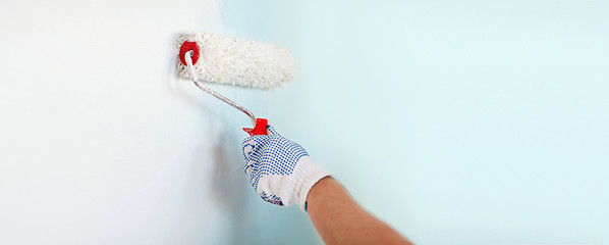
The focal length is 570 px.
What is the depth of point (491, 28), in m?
1.105
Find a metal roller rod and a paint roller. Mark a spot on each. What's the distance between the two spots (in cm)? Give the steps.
Metal roller rod: pixel (214, 92), depth ≈ 88.4 cm
Paint roller: pixel (234, 66), depth ≈ 90.3 cm
Difference across the image ≈ 5.1 cm
Depth difference = 90.3 - 88.4 = 1.9 cm
Straight-line distance = √(difference across the image² + depth difference²) = √(5.1² + 1.9²) = 5.4 cm
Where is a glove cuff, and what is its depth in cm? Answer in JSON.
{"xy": [307, 180], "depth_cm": 84.2}
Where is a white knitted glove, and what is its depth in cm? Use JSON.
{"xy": [280, 168], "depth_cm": 85.9}
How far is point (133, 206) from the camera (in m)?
0.843
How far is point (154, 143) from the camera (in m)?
0.868
